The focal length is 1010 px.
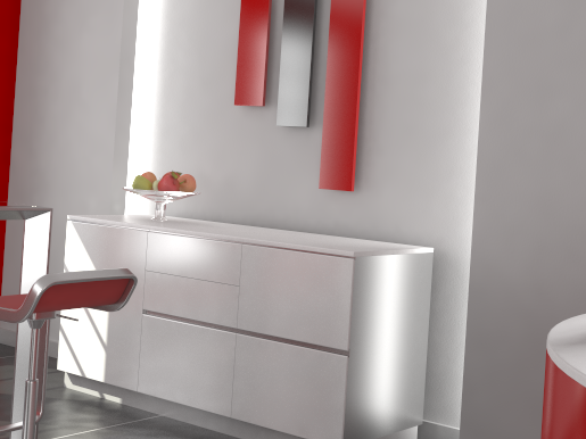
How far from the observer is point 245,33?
17.2 ft

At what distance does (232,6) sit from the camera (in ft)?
17.7

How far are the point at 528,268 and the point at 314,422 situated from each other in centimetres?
107

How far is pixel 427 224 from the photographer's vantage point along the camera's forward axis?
4.62 m

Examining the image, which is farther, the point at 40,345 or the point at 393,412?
the point at 393,412

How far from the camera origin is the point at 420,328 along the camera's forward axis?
14.7 feet

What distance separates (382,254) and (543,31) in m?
1.13

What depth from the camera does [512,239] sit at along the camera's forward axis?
4117 mm

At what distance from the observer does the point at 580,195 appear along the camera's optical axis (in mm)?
3925

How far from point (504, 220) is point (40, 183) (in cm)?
309

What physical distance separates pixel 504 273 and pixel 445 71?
100 cm

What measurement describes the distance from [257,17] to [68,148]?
1.48 m

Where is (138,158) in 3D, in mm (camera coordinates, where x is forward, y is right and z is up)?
(5860, -893, 354)

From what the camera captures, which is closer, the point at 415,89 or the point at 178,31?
the point at 415,89

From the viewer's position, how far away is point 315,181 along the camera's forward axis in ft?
16.5

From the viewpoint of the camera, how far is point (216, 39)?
215 inches

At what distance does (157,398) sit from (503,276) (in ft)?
5.76

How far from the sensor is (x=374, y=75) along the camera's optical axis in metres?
4.80

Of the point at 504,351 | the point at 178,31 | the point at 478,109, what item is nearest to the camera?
the point at 504,351

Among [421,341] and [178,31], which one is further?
[178,31]

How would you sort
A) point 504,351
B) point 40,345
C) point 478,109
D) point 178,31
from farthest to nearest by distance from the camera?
1. point 178,31
2. point 478,109
3. point 504,351
4. point 40,345

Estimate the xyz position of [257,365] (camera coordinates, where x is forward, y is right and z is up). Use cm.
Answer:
(437, -15, -62)

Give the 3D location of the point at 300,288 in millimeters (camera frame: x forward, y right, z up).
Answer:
(4217, 34, -284)
